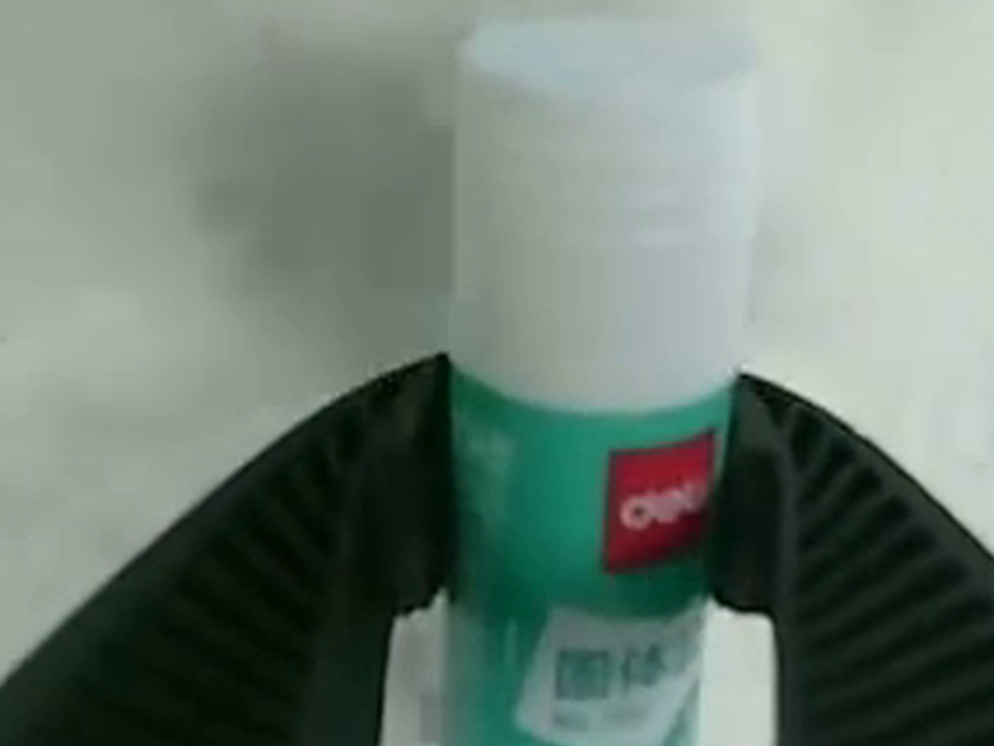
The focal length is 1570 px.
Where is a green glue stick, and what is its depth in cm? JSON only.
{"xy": [596, 253], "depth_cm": 11.2}
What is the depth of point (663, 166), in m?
0.112
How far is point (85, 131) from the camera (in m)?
0.135
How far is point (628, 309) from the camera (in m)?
0.114
